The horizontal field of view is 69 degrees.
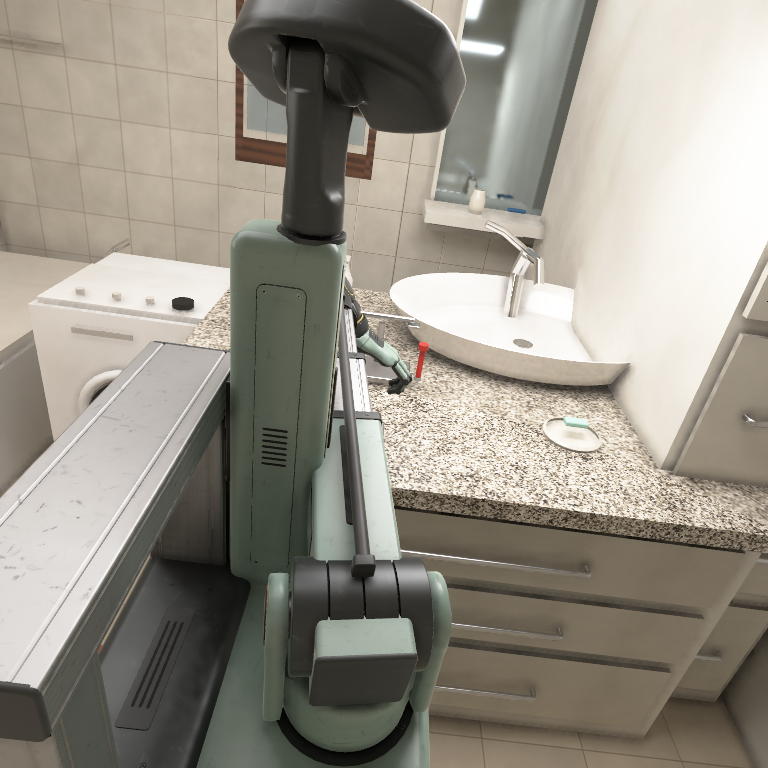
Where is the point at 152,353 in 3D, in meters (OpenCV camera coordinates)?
(-0.265, -0.035, 0.639)

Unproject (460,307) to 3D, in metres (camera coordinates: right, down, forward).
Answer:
(0.294, -0.294, 2.145)

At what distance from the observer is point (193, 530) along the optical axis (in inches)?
28.46

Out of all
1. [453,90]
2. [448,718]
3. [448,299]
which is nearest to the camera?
[453,90]

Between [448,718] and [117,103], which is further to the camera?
[117,103]

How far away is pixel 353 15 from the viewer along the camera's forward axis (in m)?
0.43

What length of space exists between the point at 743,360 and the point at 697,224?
372 millimetres

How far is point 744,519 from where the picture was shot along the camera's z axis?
125.6cm

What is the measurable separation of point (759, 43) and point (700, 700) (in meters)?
1.90

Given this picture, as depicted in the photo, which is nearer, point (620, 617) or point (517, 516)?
point (517, 516)

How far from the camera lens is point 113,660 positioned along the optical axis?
0.62m

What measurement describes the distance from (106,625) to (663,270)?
1537mm

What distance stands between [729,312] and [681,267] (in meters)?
0.26

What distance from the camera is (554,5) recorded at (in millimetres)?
2494

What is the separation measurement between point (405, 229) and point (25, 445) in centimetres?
209.8

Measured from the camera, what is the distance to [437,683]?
1.57 meters

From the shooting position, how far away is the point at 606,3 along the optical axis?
2.24 m

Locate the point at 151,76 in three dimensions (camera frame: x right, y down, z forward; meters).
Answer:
(-1.150, -1.521, 2.758)

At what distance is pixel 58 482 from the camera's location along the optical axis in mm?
439

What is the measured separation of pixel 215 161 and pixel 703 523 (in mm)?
2767

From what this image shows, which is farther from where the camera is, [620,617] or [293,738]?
[620,617]

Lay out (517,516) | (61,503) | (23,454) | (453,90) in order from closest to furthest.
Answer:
(61,503) < (453,90) < (517,516) < (23,454)

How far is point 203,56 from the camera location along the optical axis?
8.884ft
